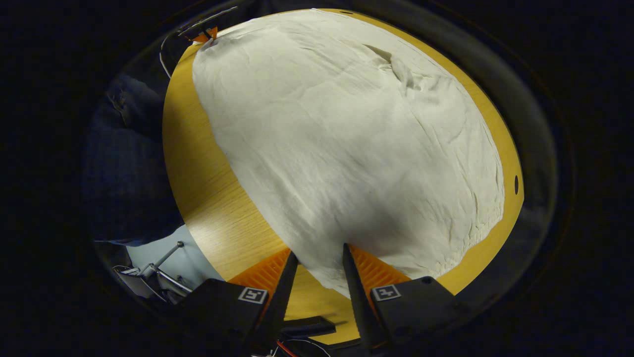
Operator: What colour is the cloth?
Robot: The cloth is off-white.
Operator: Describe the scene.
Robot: A wide fisheye view looks down on a wooden table mostly covered by a wrinkled, pale cloth. Two gripper fingers with orange ribbed parts reach in from the bottom edge. The area around the circular view is dark.
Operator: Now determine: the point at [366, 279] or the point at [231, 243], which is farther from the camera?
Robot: The point at [231, 243].
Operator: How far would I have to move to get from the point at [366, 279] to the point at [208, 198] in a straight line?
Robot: Around 19.5 centimetres.
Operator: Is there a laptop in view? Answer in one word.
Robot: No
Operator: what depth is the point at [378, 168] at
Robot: Around 15.6 centimetres.
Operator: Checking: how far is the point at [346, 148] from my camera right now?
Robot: Around 15.7 centimetres.
